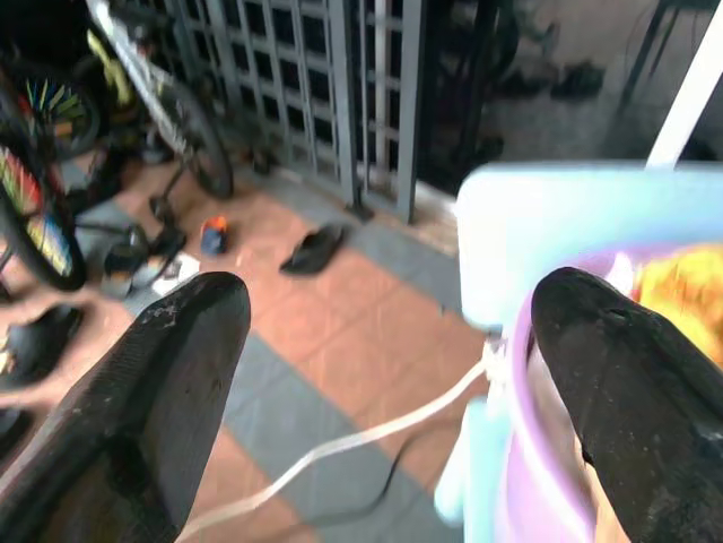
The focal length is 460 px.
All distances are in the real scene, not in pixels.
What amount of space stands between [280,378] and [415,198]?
1.966 ft

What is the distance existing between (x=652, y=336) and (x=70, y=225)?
1.373m

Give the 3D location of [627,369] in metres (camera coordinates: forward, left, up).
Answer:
(0.070, -0.040, -0.015)

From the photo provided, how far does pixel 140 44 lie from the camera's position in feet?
4.198

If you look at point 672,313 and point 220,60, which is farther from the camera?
point 220,60

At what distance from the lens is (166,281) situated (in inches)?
47.63

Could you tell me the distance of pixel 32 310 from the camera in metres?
1.151

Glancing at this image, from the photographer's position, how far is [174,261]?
4.126ft

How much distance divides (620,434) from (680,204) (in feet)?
1.443

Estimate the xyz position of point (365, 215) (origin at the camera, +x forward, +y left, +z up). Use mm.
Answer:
(1363, 2, 166)

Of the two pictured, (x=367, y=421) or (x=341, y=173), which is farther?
(x=341, y=173)

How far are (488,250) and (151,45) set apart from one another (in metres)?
1.281

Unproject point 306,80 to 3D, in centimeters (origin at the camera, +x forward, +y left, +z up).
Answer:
(126.8, 16.6, 53.0)

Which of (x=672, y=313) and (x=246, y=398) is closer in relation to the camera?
(x=672, y=313)

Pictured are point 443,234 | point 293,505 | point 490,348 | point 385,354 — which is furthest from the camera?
point 443,234

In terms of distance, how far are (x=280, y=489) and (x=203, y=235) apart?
71.6 centimetres

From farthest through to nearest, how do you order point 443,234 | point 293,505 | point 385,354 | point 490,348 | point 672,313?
point 443,234
point 385,354
point 293,505
point 490,348
point 672,313

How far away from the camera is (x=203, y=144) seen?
1.271m

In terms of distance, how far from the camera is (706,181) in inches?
16.21

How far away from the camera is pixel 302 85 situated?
1.289 metres

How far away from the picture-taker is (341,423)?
3.049ft

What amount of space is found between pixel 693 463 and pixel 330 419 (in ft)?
3.050

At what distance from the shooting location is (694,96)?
813mm
